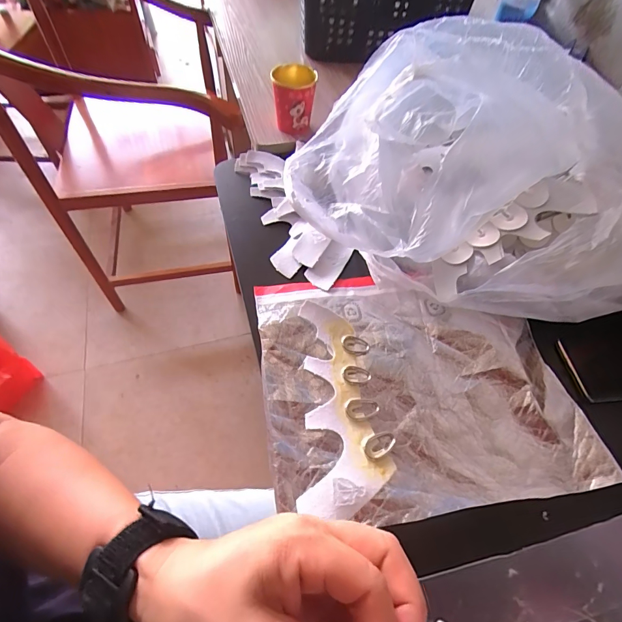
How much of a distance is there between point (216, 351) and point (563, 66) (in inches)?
41.80

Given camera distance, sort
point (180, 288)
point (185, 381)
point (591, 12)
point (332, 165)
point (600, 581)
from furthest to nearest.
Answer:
point (180, 288)
point (185, 381)
point (591, 12)
point (332, 165)
point (600, 581)

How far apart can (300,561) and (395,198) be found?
370mm

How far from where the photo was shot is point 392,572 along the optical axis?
0.174 m

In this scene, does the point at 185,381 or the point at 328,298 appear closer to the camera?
the point at 328,298

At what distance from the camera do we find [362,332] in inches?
15.44

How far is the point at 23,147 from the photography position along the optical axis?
756mm

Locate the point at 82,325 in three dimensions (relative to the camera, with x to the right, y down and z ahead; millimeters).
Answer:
(-750, 48, 1211)

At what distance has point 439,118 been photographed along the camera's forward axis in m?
0.369

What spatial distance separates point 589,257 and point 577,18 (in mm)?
656

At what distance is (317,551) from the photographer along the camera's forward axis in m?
0.163

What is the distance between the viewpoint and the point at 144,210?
4.731 ft

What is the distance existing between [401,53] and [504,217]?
0.681 feet

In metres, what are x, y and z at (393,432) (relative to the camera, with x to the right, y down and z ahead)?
(0.076, 0.112, 0.338)

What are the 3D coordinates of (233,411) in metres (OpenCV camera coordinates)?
(-0.221, 0.284, 1.044)

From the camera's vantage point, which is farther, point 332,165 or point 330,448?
point 332,165

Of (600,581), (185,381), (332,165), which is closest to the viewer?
(600,581)

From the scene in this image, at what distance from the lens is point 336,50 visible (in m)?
0.712

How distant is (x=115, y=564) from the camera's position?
6.99 inches

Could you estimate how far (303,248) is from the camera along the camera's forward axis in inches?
17.51

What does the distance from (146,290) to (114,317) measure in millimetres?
135

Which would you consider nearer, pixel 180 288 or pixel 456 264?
pixel 456 264

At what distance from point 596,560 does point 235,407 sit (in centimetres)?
89.2
